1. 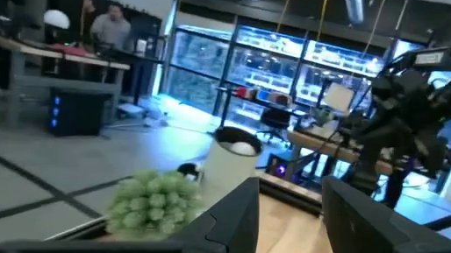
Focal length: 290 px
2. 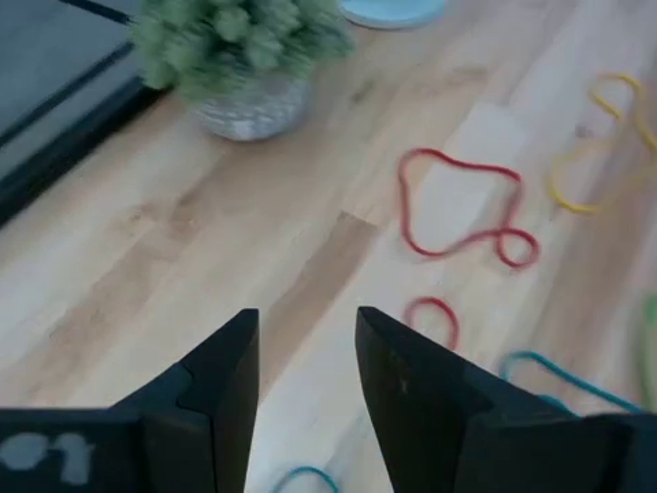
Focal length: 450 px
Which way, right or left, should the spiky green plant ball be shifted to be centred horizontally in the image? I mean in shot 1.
right

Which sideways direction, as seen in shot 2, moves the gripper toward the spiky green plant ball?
left

